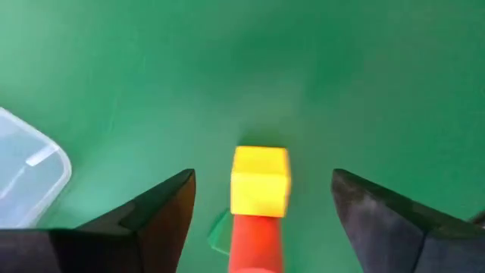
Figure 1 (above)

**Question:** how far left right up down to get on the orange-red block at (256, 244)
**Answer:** I'd say 0.4 centimeters left and 3.3 centimeters down.

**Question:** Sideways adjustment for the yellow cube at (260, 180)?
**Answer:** Estimate: 0.2 centimeters left.

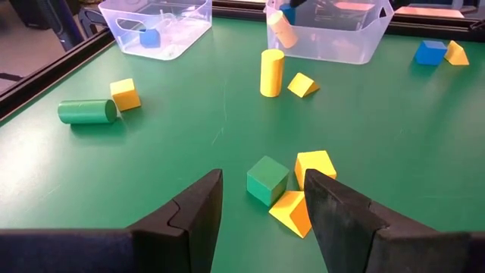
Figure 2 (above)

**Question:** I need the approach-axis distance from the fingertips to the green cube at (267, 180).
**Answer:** 10.2 centimeters in the pointing direction.

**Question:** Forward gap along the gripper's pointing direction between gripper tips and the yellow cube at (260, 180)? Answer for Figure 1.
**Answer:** The yellow cube at (260, 180): 1.2 centimeters.

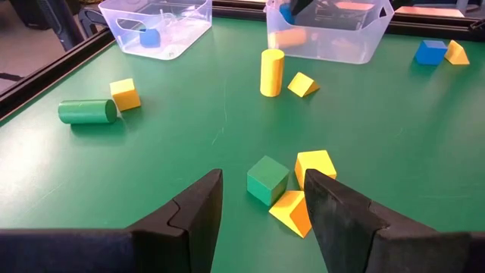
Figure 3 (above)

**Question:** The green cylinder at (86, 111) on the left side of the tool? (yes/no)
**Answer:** Yes.

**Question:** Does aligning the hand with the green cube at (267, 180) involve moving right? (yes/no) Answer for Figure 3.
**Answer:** Yes.

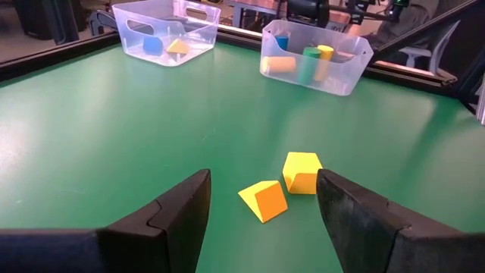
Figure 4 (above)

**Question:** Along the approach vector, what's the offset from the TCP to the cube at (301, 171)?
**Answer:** 11.2 centimeters along the approach axis.

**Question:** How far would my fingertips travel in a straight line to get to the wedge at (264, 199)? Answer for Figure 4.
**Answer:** Looks like 11.3 centimeters.

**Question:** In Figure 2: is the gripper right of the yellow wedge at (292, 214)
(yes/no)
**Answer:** No.

